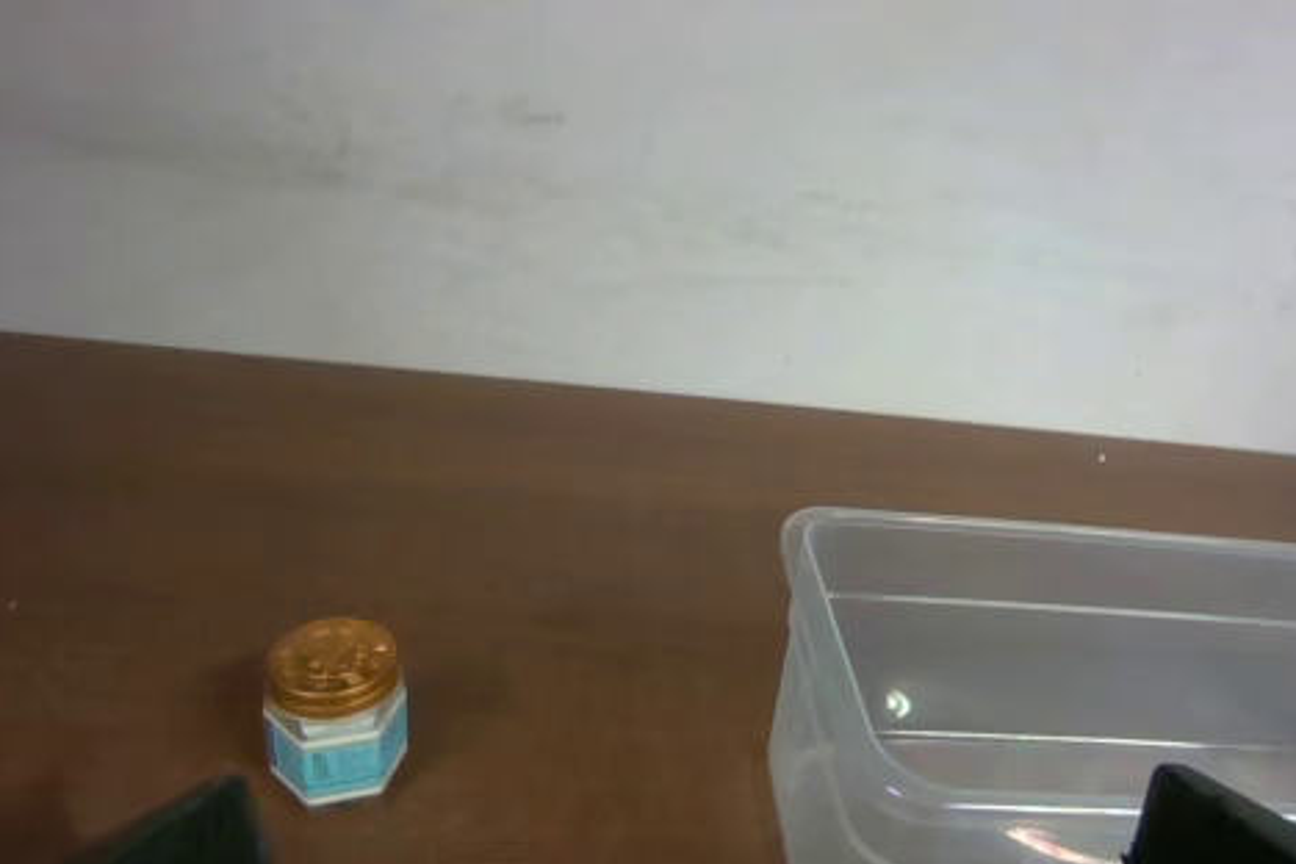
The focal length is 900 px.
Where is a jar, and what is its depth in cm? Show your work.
Location: (333, 702)
Edges: (325, 622), (346, 798)
Size in pixels = sqrt((346 - 325)^2 + (798 - 622)^2) = 177 px
Physical size ≈ 5.7 cm
Depth = focal length * physical size / size in pixels = 900 * 5.7 / 177 = 29.0 cm
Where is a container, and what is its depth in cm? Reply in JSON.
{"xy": [1028, 660], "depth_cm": 35.2}
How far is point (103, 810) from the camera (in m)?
0.280
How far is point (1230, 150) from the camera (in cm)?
59.3
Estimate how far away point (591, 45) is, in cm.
52.5
